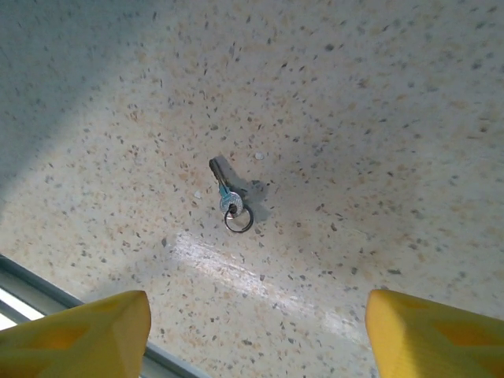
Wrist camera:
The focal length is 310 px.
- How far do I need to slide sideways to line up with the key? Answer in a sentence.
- The left/right displacement of the key relative to the tool tip is 1.3 cm to the left.
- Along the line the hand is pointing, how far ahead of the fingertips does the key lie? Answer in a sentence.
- For the fingertips to be even with the key, the arm must advance 7.7 cm.
